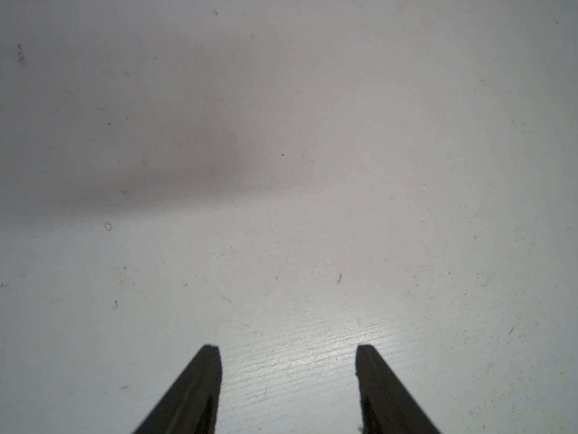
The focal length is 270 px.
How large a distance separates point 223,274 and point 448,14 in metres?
0.29

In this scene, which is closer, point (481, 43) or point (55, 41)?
point (55, 41)

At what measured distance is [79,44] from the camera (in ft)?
0.55

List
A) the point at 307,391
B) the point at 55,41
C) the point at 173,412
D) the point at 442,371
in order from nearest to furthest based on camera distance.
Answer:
the point at 173,412, the point at 55,41, the point at 307,391, the point at 442,371

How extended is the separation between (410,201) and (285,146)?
0.12 meters

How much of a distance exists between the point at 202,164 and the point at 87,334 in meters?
0.12

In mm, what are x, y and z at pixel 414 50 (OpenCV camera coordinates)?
(110, -136, 225)

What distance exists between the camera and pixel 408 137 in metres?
0.23

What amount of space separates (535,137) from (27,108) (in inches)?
16.50

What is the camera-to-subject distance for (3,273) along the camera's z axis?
16.1 cm

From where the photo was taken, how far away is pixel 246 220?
0.20 meters

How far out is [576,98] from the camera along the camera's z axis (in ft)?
0.90

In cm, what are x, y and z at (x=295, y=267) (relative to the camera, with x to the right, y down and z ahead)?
(0.5, 3.6, 20.5)

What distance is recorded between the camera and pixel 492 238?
0.25 m

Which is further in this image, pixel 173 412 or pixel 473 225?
pixel 473 225

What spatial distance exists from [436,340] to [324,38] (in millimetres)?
258

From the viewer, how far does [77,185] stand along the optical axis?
0.17 meters

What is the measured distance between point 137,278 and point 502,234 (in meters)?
0.32

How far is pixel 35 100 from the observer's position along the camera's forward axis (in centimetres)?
16.2

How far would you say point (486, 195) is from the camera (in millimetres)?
248

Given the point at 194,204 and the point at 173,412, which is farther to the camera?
the point at 194,204

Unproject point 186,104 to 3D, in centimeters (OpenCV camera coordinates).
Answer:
(-7.1, -7.3, 18.2)

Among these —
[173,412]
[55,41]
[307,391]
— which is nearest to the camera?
[173,412]
